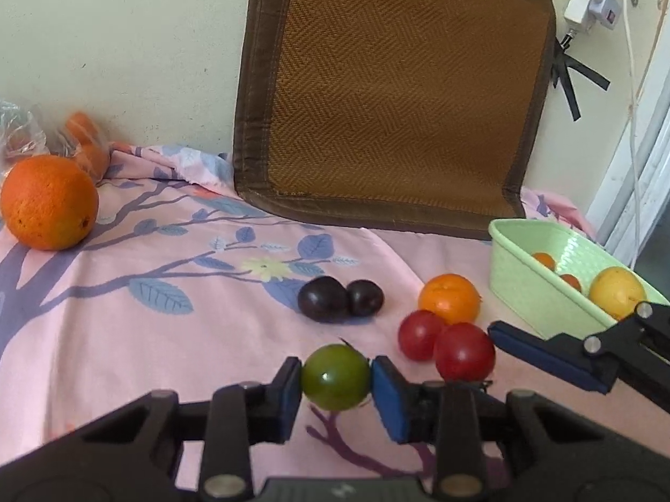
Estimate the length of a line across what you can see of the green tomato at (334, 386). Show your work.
Real span ≈ 2.7 cm
Edge pixels: (333, 412), (338, 343)
Apparent span = √((338 − 333)² + (412 − 343)²) = 69 px
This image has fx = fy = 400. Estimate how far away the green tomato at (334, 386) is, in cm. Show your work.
Depth = focal length × real span ÷ apparent span = 400 × 2.7 ÷ 69 = 15.7 cm
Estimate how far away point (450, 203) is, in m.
0.47
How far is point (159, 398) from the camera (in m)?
0.09
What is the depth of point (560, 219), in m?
0.59
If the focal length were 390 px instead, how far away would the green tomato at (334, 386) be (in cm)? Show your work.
Depth = focal length × real span ÷ apparent span = 390 × 2.7 ÷ 69 = 15.3 cm
